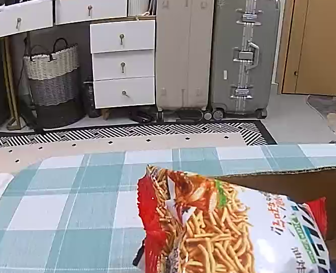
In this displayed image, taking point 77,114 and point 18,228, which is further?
point 77,114

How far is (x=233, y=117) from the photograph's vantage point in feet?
7.192

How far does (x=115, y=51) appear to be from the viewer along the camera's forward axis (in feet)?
6.607

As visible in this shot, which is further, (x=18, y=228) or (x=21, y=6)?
(x=21, y=6)

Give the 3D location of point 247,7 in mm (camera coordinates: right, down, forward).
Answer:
(460, -842, 1864)

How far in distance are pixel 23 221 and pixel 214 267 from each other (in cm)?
47.7

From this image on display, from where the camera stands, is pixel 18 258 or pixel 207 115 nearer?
pixel 18 258

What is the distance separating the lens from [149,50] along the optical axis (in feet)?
6.592

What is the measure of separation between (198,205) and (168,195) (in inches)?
0.53

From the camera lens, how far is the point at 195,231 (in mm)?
93

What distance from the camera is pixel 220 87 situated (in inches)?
82.29

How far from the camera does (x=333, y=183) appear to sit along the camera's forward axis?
31.1cm

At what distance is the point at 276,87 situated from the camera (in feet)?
10.083

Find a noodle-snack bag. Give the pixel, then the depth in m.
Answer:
[232, 266], 0.083 m

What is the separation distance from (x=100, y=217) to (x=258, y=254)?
419 mm

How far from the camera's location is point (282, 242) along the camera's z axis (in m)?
0.092

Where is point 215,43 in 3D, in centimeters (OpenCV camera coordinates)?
(28.1, -61.0, 197.2)
